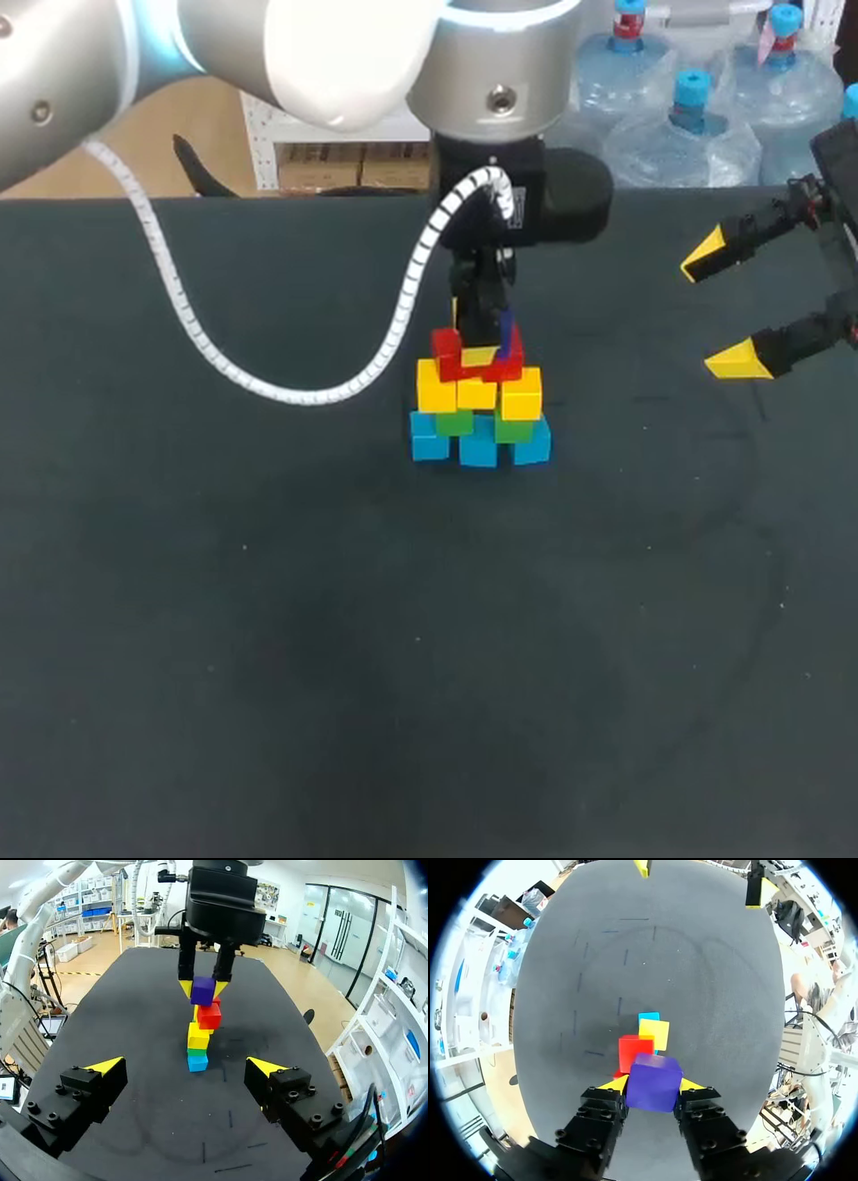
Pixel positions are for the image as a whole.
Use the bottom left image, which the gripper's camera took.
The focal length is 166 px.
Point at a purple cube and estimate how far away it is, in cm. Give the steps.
Position in the image: (202, 989)
Edges: (200, 1006), (205, 977)
Span in the image = sqrt((205 - 200)^2 + (1006 - 977)^2) = 29 px
Actual span: about 4.2 cm
Distance from the camera = focal length * actual span / span in the image = 166 * 4.2 / 29 = 24.0 cm
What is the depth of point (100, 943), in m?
2.96
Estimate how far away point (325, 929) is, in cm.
289.3
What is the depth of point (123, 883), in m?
3.15
